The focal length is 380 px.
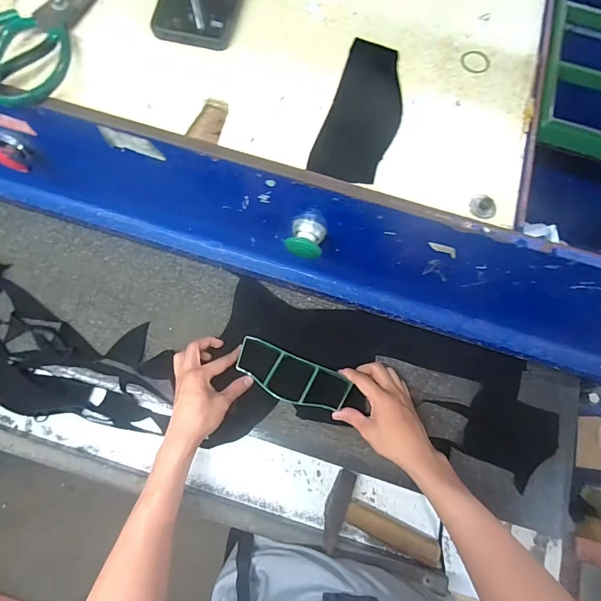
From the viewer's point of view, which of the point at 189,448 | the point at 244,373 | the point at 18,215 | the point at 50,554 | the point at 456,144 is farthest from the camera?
the point at 50,554

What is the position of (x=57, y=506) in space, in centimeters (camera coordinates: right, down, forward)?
(-81.0, 68.5, 125.8)

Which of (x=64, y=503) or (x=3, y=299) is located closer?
(x=3, y=299)

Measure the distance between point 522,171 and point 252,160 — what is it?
243 mm

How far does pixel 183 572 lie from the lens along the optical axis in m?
0.750

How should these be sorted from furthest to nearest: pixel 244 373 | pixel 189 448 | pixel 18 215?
1. pixel 18 215
2. pixel 244 373
3. pixel 189 448

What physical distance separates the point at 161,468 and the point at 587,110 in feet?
2.166

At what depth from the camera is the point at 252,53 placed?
1.204 feet

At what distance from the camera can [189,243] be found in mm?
511

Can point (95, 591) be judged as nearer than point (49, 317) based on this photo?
Yes

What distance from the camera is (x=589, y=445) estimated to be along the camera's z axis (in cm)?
136.2

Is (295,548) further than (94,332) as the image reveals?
No

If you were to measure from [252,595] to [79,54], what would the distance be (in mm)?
599

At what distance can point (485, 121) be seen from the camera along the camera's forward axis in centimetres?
35.8

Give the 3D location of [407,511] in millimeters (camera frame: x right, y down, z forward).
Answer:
(156, 310, 554)

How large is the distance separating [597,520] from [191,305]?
1.747 m

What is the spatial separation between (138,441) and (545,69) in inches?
27.16

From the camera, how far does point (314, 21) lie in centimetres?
38.1

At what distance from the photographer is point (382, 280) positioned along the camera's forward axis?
490 mm

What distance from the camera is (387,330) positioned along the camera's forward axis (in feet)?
2.043

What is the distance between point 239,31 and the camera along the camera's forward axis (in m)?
0.373

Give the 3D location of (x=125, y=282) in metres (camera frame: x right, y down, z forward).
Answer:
(-0.278, -0.029, 0.601)

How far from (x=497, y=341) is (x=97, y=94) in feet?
1.738
